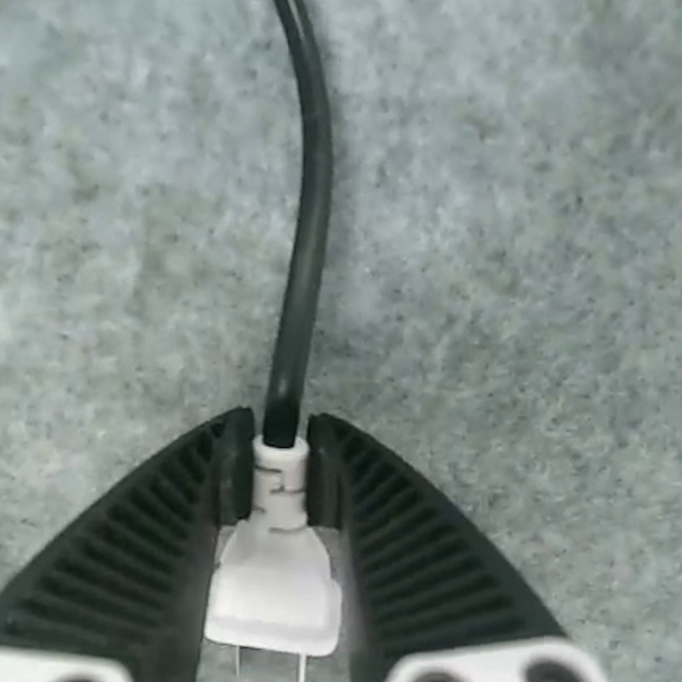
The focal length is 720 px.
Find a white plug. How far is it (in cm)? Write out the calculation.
Location: (276, 597)
Endpoints: (269, 648), (303, 441)
Span in the image = √((303 - 269)² + (648 - 441)²) = 210 px
True span ≈ 3.5 cm
Depth = focal length · true span / span in the image = 720 · 3.5 / 210 = 12.0 cm
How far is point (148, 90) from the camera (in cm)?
11.2
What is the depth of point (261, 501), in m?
0.121
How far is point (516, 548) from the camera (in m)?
0.148
